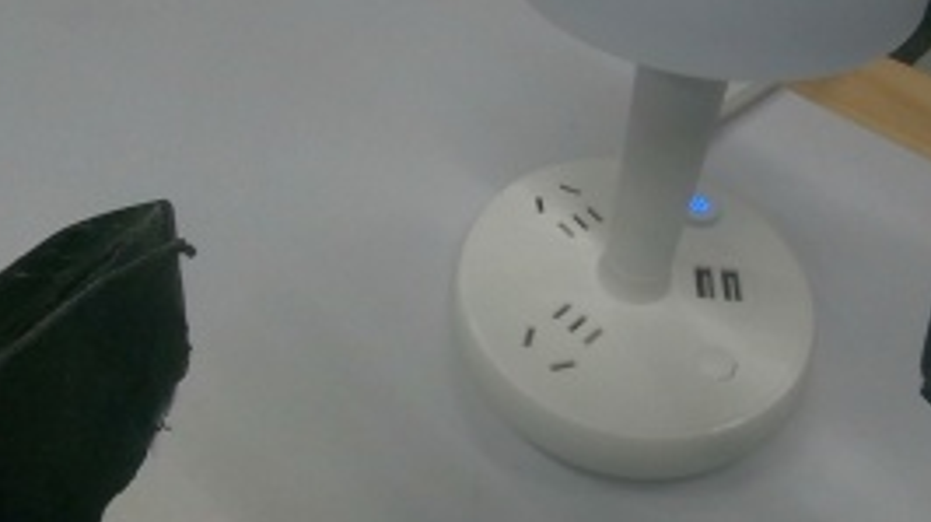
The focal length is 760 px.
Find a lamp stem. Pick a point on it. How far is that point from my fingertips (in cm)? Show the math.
Where the fingertips would meet: at (534, 247), depth ≈ 11.2 cm
Lamp stem: at (673, 99), depth ≈ 18.7 cm
Ahead = object depth − fingertip depth = 18.7 − 11.2 = 7.5 cm
Right of the fingertips ≈ 4.0 cm
Down from the fingertips ≈ -3.1 cm
Straight-line distance = √(ahead² + right² + down²) = √(7.5² + 4.0² + (-3.1)²) = 9.0 cm
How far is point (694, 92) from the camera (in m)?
0.185
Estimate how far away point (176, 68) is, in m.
0.369
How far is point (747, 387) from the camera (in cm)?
22.0
